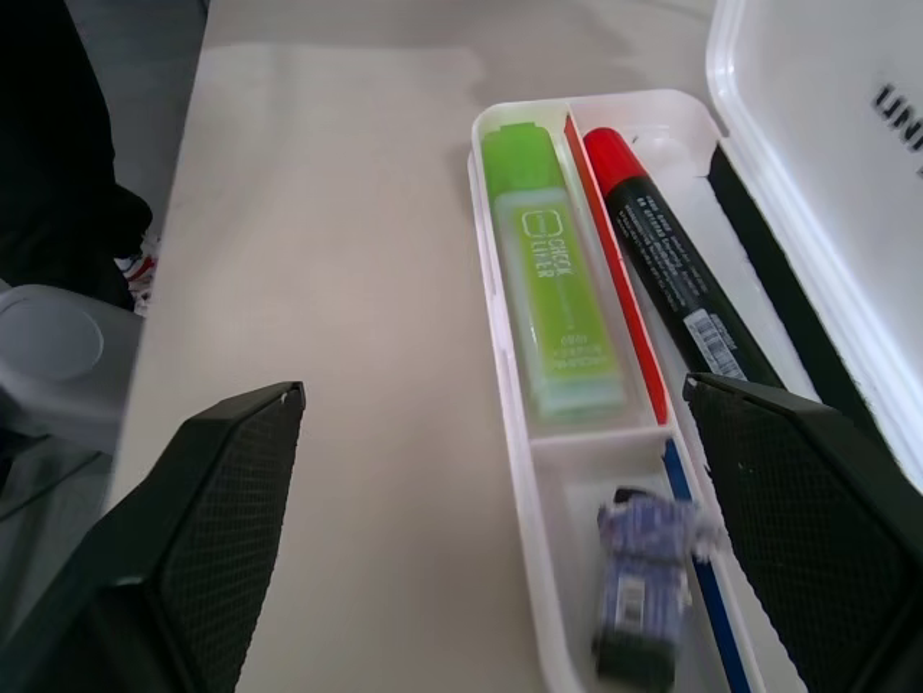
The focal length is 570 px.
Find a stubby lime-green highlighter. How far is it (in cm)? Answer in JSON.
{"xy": [566, 345], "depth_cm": 16.7}
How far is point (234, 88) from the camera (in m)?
0.271
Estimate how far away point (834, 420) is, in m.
0.072
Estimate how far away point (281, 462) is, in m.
0.092
